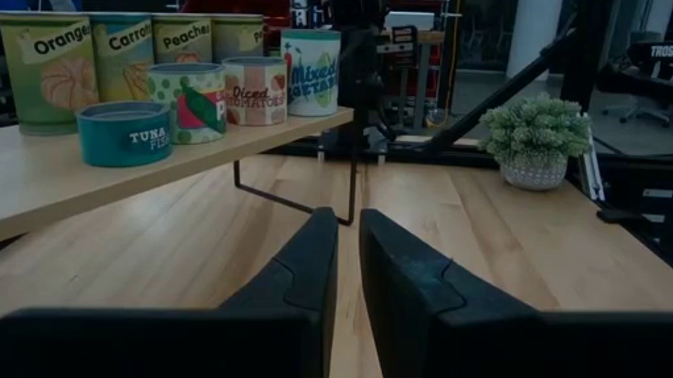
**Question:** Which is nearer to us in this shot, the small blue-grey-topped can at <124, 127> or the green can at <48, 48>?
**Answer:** The small blue-grey-topped can.

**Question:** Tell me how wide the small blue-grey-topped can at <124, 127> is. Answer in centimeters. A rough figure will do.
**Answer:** 6 centimeters.

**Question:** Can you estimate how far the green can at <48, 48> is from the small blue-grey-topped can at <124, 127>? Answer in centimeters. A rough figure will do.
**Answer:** 12 centimeters.

